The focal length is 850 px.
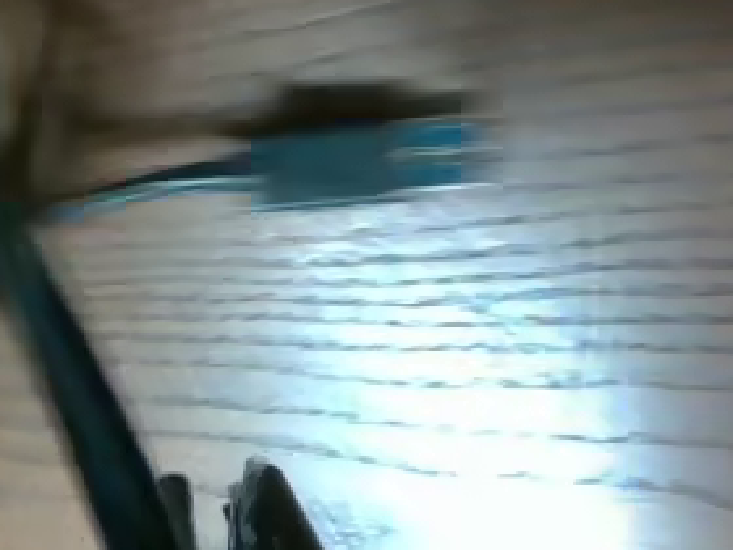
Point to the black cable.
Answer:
(58, 373)

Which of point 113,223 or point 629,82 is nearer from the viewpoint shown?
point 629,82

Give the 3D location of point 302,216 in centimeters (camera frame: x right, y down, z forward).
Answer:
(-1.2, -1.1, 15.9)

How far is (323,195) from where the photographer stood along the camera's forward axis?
0.157 meters

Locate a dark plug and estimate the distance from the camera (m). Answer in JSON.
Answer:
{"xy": [352, 150], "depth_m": 0.152}

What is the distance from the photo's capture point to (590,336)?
15.7 cm

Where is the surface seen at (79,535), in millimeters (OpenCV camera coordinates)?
(-72, 66, 206)

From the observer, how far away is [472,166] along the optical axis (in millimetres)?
149

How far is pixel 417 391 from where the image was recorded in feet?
0.554

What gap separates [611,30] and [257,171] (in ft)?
0.207

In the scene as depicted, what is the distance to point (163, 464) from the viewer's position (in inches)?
7.50

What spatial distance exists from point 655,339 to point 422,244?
0.041m

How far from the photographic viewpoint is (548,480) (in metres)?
0.170

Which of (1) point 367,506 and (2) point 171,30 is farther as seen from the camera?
(1) point 367,506

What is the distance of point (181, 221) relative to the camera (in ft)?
0.541

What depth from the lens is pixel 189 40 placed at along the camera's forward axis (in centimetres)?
15.0

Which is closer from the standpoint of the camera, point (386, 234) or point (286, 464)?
point (386, 234)

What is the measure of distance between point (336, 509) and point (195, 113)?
3.49 inches

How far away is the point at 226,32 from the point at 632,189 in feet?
0.238
